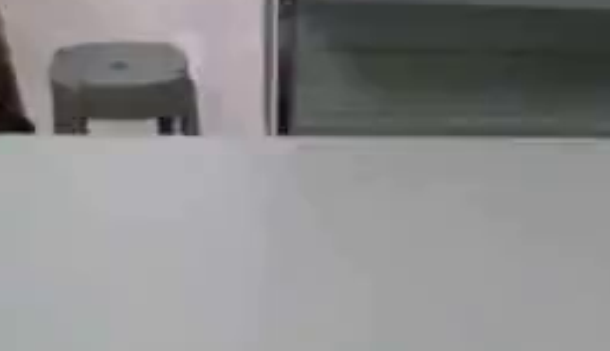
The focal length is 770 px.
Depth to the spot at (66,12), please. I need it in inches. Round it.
Depth: 66 inches.

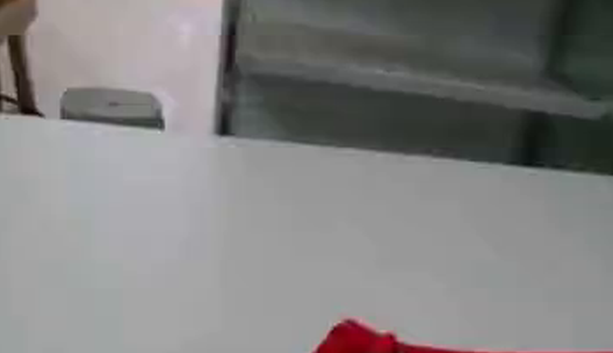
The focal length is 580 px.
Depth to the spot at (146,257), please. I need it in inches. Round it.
Depth: 14 inches.

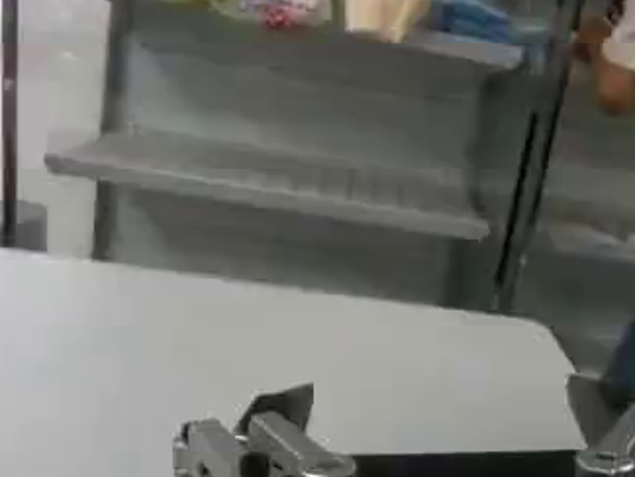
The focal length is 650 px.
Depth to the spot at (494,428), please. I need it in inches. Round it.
Depth: 18 inches.

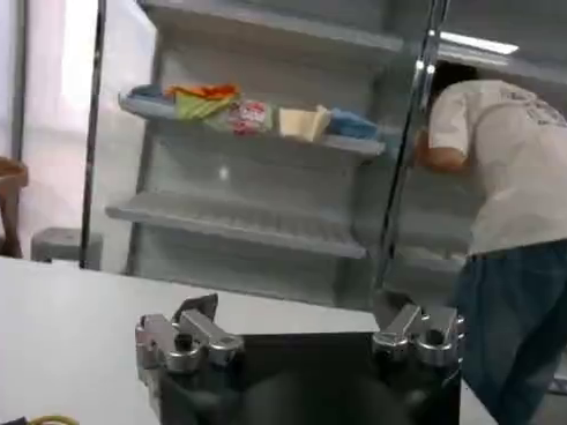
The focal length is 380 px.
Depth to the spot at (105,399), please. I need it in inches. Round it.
Depth: 13 inches.

